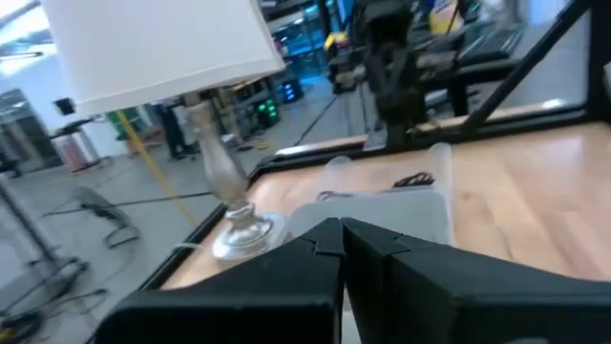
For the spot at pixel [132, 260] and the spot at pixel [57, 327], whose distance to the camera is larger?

The spot at pixel [132, 260].

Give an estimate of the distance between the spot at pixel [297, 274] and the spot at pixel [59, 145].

~6.3 m.

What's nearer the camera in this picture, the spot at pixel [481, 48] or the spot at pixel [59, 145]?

The spot at pixel [481, 48].

